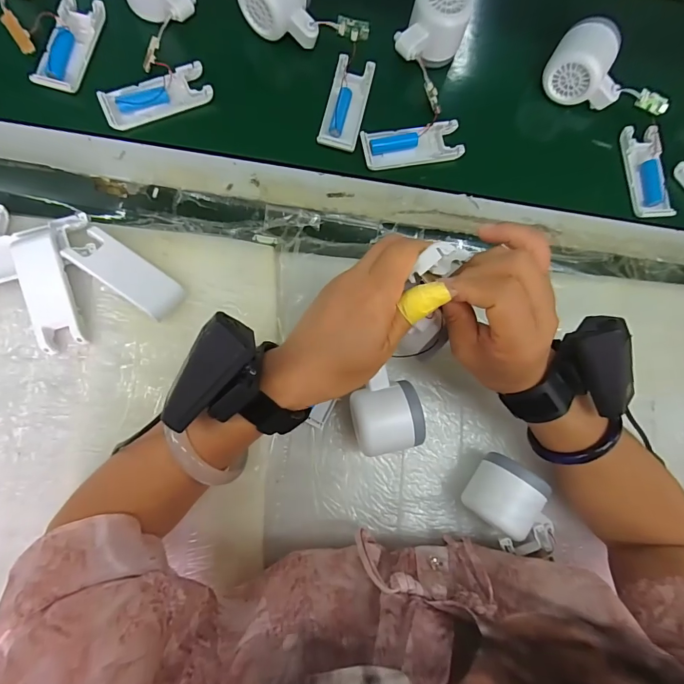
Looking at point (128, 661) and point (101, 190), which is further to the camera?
point (101, 190)

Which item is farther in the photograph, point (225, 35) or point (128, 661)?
point (225, 35)

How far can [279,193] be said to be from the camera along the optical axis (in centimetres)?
39.5

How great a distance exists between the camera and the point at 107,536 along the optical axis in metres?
0.229

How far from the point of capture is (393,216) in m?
0.399

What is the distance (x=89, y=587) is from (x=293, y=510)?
166 millimetres

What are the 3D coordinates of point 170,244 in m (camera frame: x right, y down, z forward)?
(-0.160, -0.090, 0.364)

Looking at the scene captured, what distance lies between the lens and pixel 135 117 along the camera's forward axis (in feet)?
1.290

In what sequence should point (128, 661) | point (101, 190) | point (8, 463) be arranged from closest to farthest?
point (128, 661) → point (8, 463) → point (101, 190)

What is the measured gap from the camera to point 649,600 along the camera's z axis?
0.248 m

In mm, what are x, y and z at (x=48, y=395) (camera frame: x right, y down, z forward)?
(-257, 47, 338)

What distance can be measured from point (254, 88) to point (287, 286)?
0.247m

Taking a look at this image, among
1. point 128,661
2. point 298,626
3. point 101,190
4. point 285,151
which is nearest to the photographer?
point 128,661

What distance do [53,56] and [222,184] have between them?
0.209 meters

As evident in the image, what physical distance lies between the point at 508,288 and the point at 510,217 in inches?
9.40

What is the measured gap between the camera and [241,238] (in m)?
0.378

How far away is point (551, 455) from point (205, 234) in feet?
1.207

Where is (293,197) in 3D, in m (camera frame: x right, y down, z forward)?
(-0.049, -0.146, 0.396)

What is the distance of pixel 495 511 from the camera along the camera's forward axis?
32.5 centimetres

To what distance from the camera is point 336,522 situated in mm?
347

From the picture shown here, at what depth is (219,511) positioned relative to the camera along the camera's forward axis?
0.331m

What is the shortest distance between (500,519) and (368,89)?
0.444 m

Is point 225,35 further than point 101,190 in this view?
Yes
